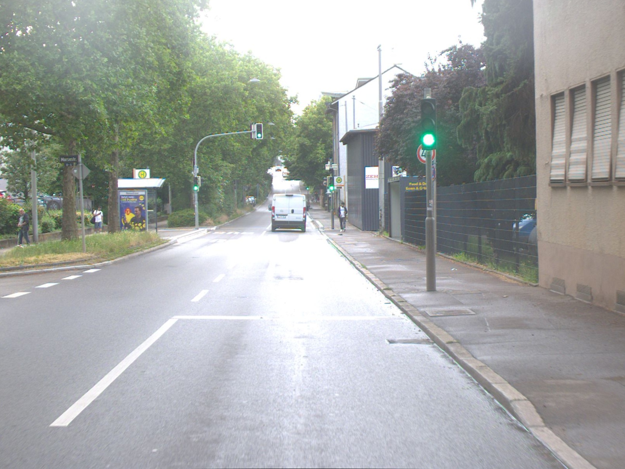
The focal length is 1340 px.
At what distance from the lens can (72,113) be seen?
3991 centimetres

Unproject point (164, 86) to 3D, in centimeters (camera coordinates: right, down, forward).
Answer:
(-537, -531, 4839)

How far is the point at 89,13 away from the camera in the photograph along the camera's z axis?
3757cm

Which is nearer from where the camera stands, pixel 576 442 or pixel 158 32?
pixel 576 442

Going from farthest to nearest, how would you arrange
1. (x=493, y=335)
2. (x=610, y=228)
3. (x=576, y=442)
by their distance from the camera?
(x=610, y=228)
(x=493, y=335)
(x=576, y=442)

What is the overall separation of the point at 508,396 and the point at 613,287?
787cm

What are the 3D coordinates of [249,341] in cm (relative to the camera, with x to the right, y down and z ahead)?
(-73, 123, 1543)

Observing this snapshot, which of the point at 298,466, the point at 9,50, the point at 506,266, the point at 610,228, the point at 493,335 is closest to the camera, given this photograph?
the point at 298,466

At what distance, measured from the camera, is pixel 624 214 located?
682 inches

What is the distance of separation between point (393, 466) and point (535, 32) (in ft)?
61.3

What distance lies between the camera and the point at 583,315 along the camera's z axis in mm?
17232

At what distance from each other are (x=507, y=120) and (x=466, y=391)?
14716mm

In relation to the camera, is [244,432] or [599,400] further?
[599,400]

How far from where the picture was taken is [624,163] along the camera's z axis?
56.7 ft

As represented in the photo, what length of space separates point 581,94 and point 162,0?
25.5 metres

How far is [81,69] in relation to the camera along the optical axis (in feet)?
123

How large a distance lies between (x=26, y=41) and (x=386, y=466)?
31.1 m

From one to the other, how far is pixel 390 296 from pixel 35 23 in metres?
17.8

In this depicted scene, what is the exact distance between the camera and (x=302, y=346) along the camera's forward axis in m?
14.8

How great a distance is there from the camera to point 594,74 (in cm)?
1883

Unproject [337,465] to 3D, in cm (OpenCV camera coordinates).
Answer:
(15, 139, 813)

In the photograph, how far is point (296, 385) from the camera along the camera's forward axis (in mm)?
11676

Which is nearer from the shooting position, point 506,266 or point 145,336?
point 145,336
